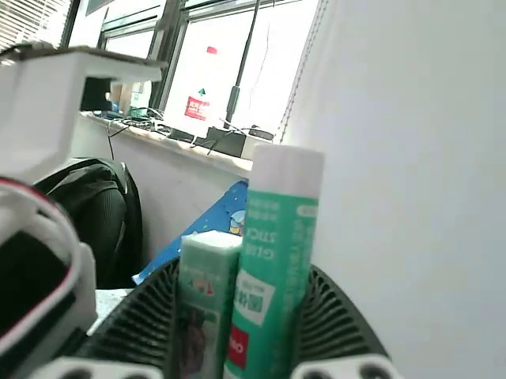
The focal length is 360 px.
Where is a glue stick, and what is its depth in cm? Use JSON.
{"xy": [285, 179], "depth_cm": 9.4}
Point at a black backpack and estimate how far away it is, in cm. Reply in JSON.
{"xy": [93, 189], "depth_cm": 76.8}
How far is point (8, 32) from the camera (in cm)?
205.3
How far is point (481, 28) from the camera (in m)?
0.438
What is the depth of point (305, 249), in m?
0.100
